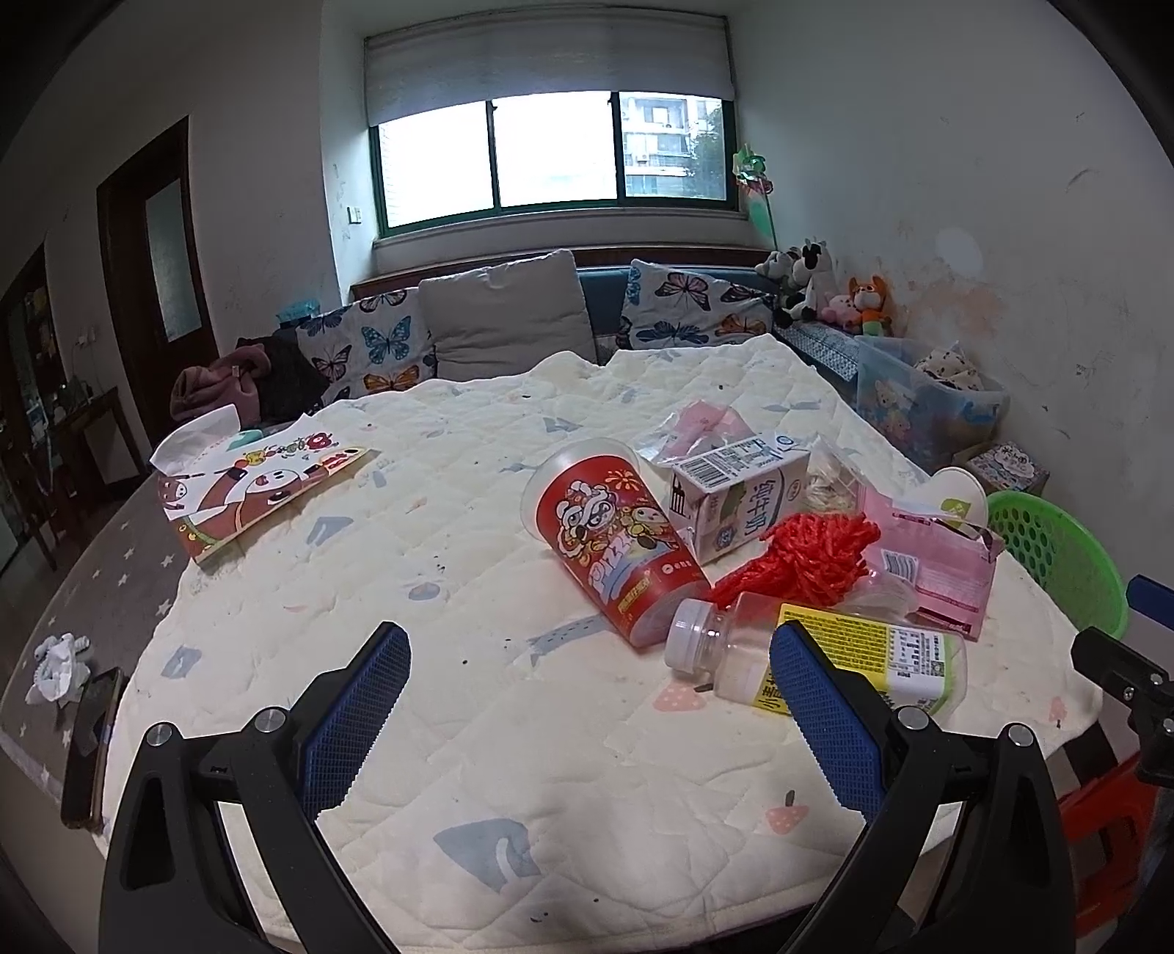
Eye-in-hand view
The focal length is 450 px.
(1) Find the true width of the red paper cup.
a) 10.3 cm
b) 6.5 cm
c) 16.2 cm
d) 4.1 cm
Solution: b
